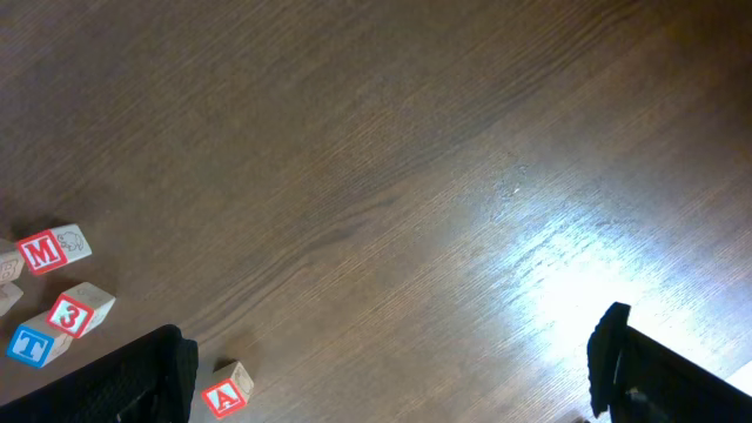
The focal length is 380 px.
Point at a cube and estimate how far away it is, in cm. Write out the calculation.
Location: (85, 303)
Edge pixels: (59, 296), (101, 322)
Size in the image = sqrt((101 - 59)**2 + (322 - 296)**2) = 49 px
Real size ~ 3.8 cm
Distance from the camera = focal length * real size / size in the image = 380 * 3.8 / 49 = 29.5 cm
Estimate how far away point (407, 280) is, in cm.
36.1
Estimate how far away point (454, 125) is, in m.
0.345
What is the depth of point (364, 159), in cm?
34.3
